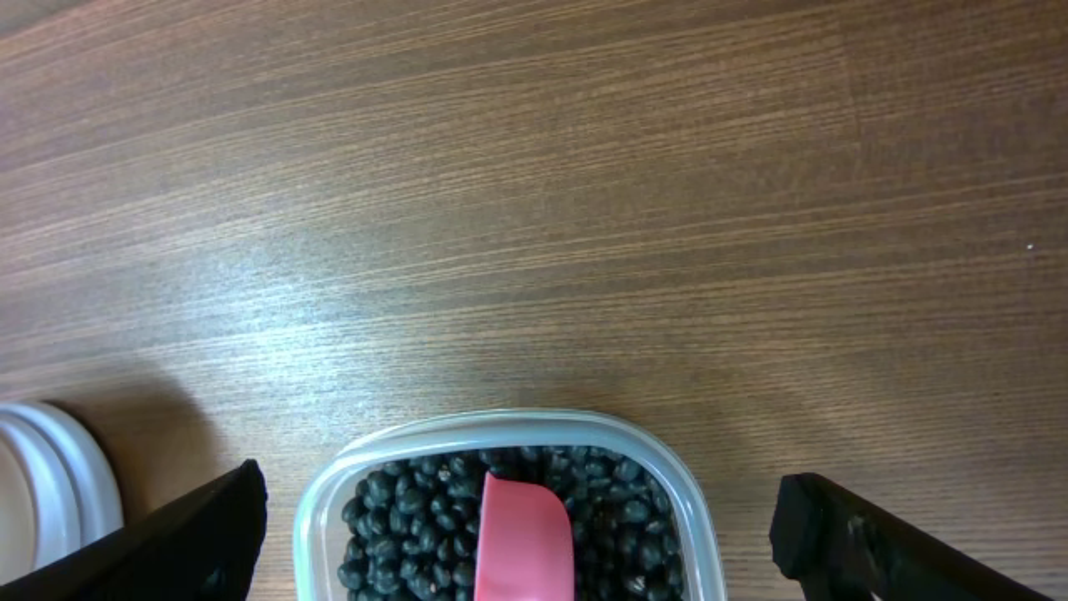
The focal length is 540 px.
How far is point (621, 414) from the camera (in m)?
0.256
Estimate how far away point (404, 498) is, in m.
0.214
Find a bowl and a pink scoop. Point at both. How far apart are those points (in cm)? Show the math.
Bowl: at (476, 431), depth ≈ 20.1 cm
Pink scoop: at (524, 568), depth ≈ 18.7 cm
Difference across the image ≈ 4.8 cm
Depth difference = 20.1 - 18.7 = 1.4 cm
Total distance = sqrt(difference across the image^2 + depth difference^2) = sqrt(4.8^2 + 1.4^2) = 5.0 cm
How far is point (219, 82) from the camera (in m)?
0.320
